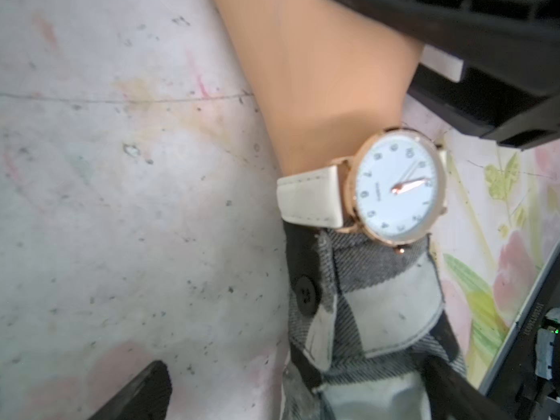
Would tapping the watch from the left move it closer to the middle of the image? -> No
If a grasp were aimed at the exact centre of this view, on which side of the watch would the gripper close, left or right? -> Left
